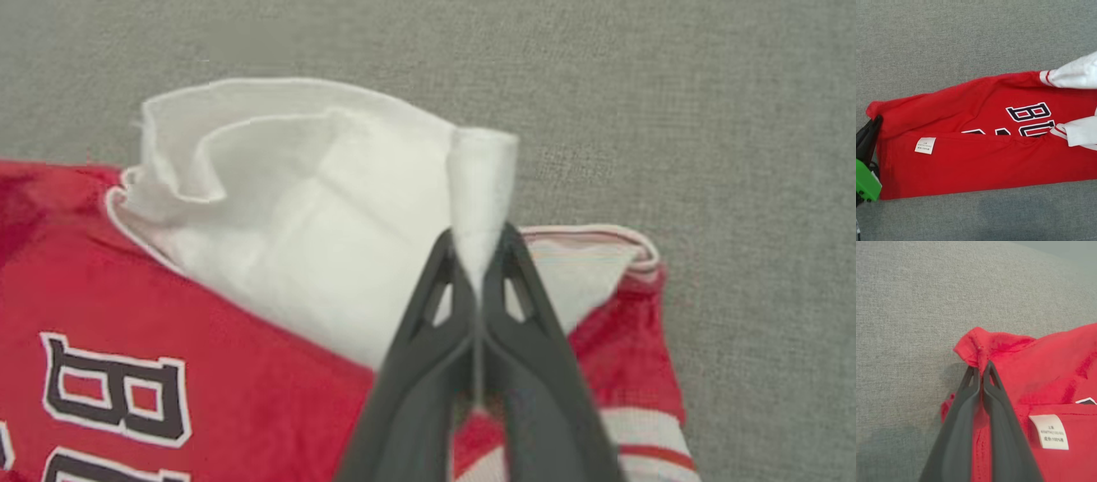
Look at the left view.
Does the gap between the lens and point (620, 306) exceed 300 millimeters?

No

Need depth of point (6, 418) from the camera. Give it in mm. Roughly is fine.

About 228 millimeters

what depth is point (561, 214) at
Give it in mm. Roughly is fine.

About 210 millimeters

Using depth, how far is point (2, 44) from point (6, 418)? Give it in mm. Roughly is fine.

About 232 millimeters

